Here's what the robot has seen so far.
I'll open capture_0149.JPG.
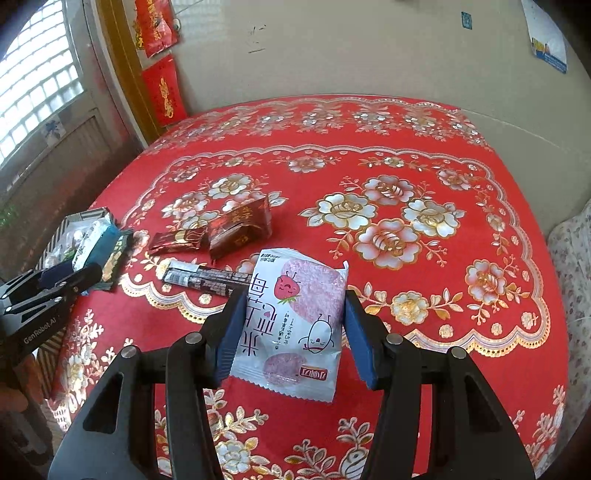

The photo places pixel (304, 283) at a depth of twelve centimetres.
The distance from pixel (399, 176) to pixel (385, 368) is twenty-four centimetres.
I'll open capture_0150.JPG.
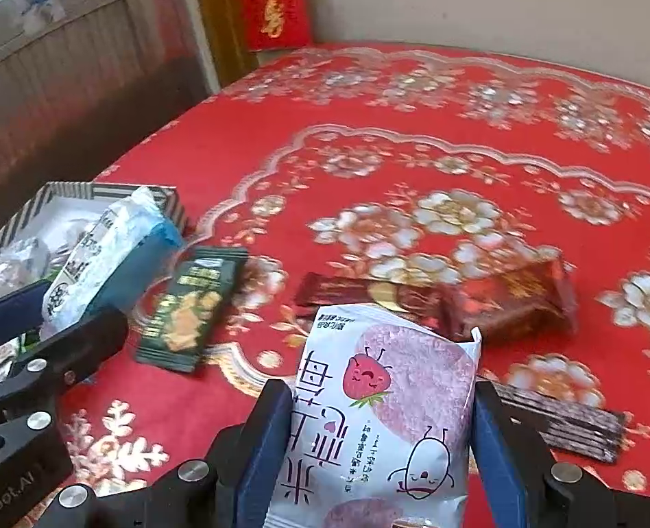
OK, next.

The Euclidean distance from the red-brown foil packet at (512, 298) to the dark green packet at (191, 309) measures eighteen centimetres.
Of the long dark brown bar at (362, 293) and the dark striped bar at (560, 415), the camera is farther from the long dark brown bar.
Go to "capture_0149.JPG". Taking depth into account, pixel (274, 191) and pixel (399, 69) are forty-eight centimetres apart.
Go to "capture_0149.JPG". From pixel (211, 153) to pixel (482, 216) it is forty-two centimetres.
